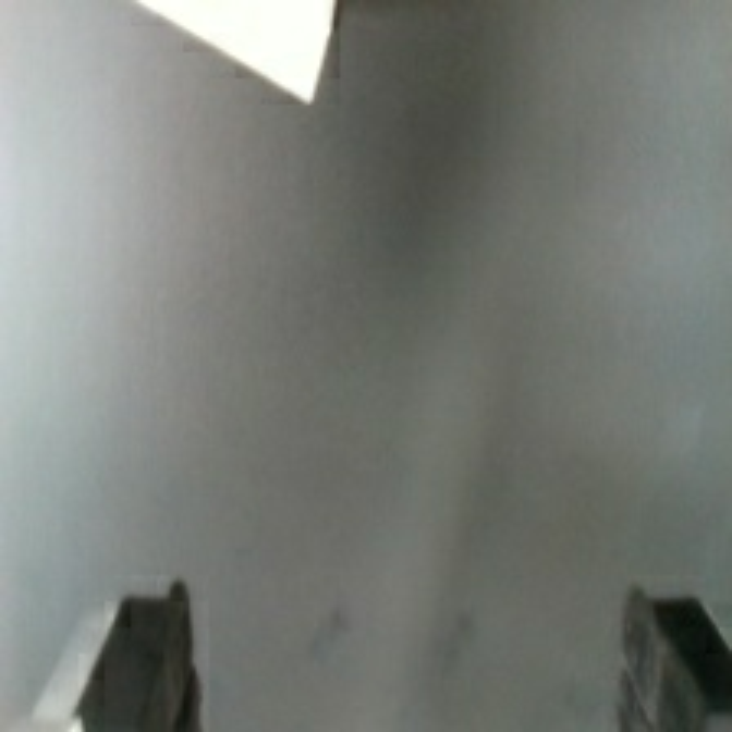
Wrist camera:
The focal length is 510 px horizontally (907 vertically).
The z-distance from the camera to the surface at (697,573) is 16 cm.
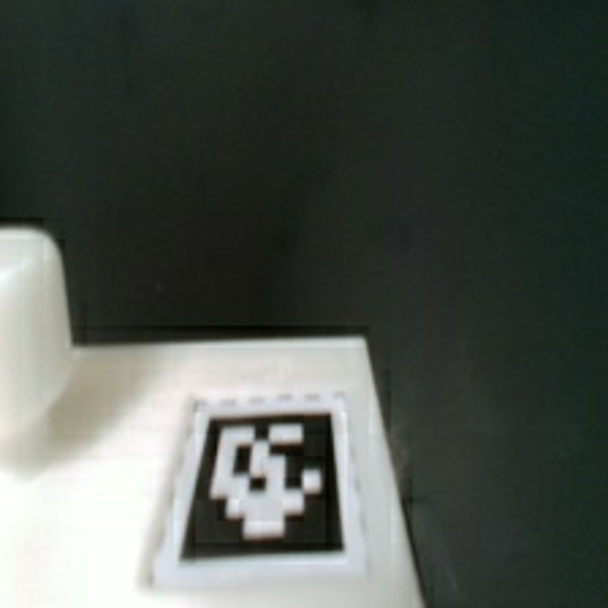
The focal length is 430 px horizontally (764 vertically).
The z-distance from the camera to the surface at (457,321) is 14 cm.
